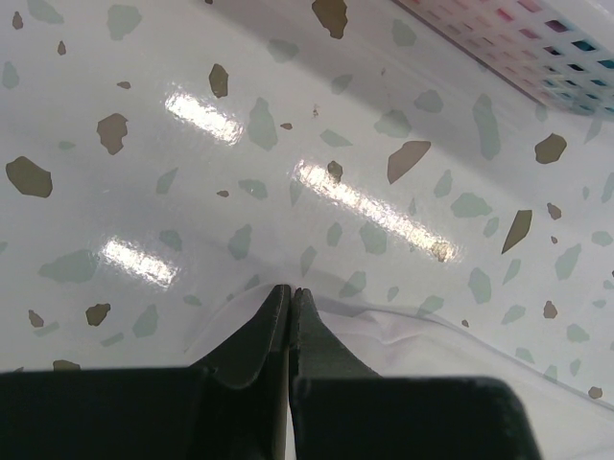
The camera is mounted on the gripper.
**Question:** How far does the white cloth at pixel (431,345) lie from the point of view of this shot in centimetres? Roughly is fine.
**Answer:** Approx. 20 centimetres

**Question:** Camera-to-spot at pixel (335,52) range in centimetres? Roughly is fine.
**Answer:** Approx. 17 centimetres

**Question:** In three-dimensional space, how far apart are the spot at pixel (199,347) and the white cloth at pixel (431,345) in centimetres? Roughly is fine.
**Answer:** Approx. 12 centimetres

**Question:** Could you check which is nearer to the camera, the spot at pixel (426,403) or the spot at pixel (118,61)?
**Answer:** The spot at pixel (426,403)

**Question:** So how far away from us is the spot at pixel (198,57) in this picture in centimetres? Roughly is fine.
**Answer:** Approx. 16 centimetres

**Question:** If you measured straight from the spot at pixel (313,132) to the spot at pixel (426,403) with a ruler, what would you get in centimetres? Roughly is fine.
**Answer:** Approx. 15 centimetres

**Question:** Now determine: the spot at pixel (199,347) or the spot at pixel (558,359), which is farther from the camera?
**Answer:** The spot at pixel (558,359)

